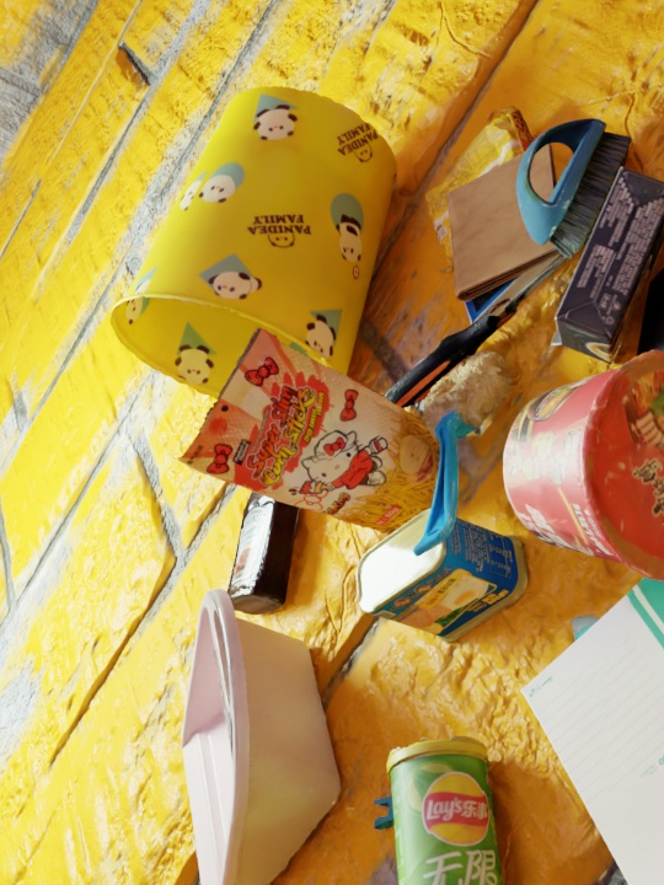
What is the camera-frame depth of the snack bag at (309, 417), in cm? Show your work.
Edge pixels: (220, 392), (426, 508)
Real size parallel to the image plane ≈ 19.0 cm
Apparent size = sqrt((426 - 220)^2 + (508 - 392)^2) = 236 px
Focal length ≈ 1130 px
Distance from the camera = focal length * real size / apparent size = 1130 * 19.0 / 236 = 91.0 cm
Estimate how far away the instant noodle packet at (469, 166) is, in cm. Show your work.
Edge pixels: (520, 111), (436, 239)
Real size parallel to the image plane ≈ 13.6 cm
Apparent size = sqrt((520 - 436)^2 + (239 - 111)^2) = 153 px
Distance from the camera = focal length * real size / apparent size = 1130 * 13.6 / 153 = 100.4 cm
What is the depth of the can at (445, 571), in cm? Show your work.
Edge pixels: (368, 550), (516, 600)
Real size parallel to the image plane ≈ 11.6 cm
Apparent size = sqrt((516 - 368)^2 + (600 - 550)^2) = 156 px
Distance from the camera = focal length * real size / apparent size = 1130 * 11.6 / 156 = 84.0 cm
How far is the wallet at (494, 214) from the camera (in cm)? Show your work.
Edge pixels: (549, 146), (457, 297)
Real size parallel to the image plane ≈ 14.6 cm
Apparent size = sqrt((549 - 457)^2 + (297 - 146)^2) = 177 px
Distance from the camera = focal length * real size / apparent size = 1130 * 14.6 / 177 = 93.2 cm
